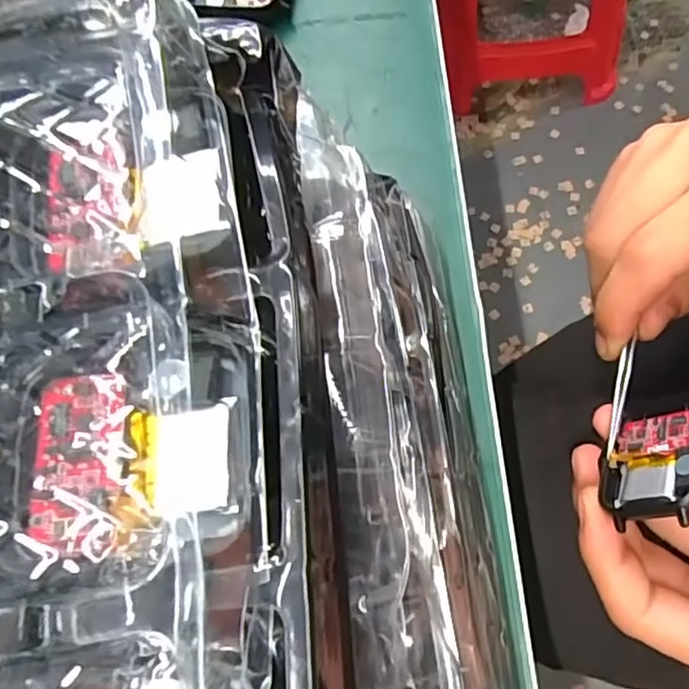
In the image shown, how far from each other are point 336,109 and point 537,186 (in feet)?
2.956

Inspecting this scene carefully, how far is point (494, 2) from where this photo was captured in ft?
4.047

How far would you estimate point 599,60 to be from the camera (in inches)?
40.92

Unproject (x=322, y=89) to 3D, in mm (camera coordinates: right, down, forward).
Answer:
(-6, -106, 260)

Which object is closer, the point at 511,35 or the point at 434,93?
the point at 434,93

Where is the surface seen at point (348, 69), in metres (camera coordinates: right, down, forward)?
(0.004, -0.115, 0.260)

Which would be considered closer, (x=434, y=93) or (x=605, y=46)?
(x=434, y=93)

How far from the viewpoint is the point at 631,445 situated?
201 mm

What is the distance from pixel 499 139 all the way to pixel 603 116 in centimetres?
20.1

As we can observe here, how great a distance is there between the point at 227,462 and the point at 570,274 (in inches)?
37.68

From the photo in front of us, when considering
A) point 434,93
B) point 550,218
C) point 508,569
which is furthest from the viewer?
point 550,218

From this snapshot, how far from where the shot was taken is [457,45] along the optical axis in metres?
1.014

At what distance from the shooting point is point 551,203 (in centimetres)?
103.1

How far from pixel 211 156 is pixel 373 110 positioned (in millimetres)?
146

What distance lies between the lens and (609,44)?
1018 mm

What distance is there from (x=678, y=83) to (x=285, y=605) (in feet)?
4.228

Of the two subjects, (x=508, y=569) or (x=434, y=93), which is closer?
(x=508, y=569)

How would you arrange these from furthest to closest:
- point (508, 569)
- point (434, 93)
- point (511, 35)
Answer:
point (511, 35), point (434, 93), point (508, 569)

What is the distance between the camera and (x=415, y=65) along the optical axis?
258 millimetres

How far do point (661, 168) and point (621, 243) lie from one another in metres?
0.032

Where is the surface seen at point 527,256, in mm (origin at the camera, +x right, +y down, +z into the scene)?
(315, -148, 1001)

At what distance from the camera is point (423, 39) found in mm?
260

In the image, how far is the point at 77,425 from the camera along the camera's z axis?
0.114m
